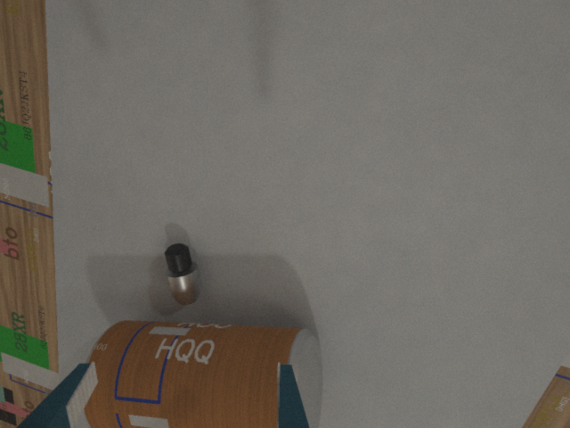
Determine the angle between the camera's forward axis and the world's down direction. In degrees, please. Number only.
28
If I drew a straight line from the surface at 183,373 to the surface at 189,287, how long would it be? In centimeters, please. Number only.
4.7
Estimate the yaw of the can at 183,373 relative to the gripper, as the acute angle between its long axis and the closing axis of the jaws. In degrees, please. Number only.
9
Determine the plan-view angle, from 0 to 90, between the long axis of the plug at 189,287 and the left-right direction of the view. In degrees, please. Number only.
82
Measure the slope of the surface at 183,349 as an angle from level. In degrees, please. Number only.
73
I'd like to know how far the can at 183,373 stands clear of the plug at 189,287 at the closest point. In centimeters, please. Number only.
1.1
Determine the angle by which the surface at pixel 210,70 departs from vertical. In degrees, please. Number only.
90
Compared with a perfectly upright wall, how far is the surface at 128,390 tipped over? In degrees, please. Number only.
55
